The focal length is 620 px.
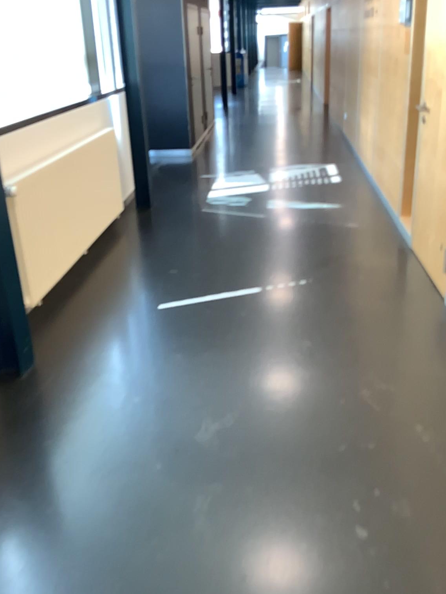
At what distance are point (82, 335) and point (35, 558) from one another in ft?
5.39

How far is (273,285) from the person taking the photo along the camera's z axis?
409 cm

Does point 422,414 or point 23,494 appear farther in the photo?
point 422,414

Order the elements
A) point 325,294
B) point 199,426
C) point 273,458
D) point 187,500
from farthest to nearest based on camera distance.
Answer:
point 325,294 → point 199,426 → point 273,458 → point 187,500

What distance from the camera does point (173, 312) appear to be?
3.78 metres

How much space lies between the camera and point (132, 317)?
3725mm

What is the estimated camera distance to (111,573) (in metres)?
1.95

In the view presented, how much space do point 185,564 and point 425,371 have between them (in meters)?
1.59

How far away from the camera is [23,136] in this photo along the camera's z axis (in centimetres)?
385

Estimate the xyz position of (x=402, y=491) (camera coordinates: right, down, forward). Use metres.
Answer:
(0.65, 0.70, 2.25)

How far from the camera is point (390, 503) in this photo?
219cm

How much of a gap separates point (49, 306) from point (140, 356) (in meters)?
0.95

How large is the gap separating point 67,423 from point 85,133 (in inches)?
113

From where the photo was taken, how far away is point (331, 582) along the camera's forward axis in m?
1.88

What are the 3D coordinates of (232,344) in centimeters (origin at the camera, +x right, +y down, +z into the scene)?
(5, 26, 336)

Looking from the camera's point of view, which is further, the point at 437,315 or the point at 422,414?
the point at 437,315

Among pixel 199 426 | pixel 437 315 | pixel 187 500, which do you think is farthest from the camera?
pixel 437 315

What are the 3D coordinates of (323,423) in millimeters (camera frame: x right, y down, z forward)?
(426, 540, 2654)

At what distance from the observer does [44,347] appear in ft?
11.1

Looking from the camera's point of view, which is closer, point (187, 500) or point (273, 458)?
point (187, 500)

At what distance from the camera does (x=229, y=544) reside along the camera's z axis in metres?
2.05

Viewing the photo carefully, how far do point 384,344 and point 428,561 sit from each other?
146cm

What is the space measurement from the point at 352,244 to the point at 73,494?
10.2ft
